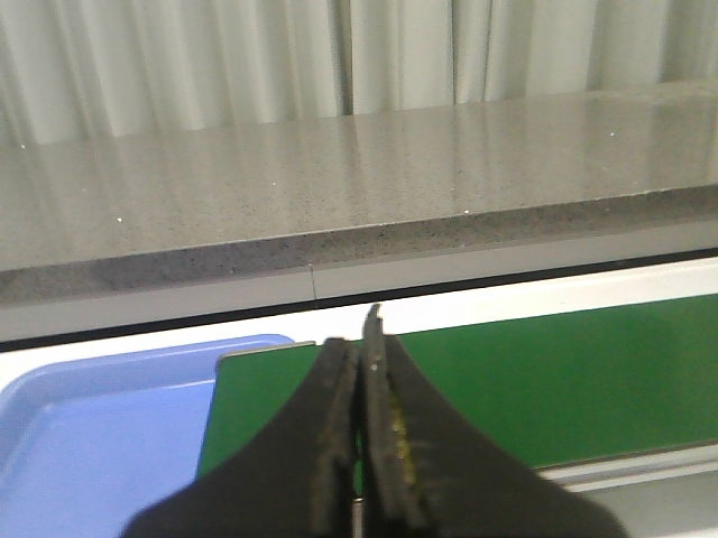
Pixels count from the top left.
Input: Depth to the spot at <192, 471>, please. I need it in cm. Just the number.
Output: 41.8
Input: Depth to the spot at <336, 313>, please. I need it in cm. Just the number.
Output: 61.4
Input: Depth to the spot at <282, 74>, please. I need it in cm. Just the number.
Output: 109.1
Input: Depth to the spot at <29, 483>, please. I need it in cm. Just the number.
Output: 42.2
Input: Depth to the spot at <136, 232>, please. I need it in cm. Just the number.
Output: 62.4
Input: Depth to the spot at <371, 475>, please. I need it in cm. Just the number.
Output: 7.7
